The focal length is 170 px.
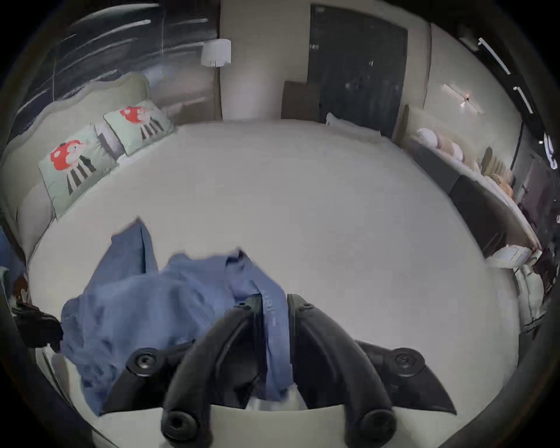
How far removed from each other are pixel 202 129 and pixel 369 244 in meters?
1.07

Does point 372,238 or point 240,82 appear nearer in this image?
point 372,238

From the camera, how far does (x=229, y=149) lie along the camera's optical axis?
1.781 ft

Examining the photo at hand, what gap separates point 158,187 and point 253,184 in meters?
0.27

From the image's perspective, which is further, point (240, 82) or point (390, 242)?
point (240, 82)

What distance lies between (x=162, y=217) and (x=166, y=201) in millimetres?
56

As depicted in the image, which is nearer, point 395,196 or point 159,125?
point 395,196

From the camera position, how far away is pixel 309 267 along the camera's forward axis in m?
0.22

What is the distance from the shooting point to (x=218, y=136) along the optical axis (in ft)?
2.27

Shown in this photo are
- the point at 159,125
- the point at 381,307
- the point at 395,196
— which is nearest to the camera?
the point at 381,307

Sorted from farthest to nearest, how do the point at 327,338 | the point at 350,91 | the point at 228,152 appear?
the point at 350,91 → the point at 228,152 → the point at 327,338

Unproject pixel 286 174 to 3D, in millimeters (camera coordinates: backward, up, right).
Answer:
(-406, 128, 16)

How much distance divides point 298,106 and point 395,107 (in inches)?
68.06

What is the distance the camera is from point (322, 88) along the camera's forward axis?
1820mm

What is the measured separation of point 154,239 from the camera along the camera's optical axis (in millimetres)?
237

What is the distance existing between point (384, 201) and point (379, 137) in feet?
2.22

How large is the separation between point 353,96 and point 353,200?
2.52m

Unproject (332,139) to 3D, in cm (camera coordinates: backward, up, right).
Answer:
(-69.9, 40.6, 24.7)

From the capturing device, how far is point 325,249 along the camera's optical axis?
244mm

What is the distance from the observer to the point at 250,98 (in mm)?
2008

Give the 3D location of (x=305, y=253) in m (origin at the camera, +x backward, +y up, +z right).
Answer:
(-0.238, -0.041, 0.037)

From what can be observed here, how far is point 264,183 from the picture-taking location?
37.0cm

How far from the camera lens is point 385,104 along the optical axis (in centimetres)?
173.9
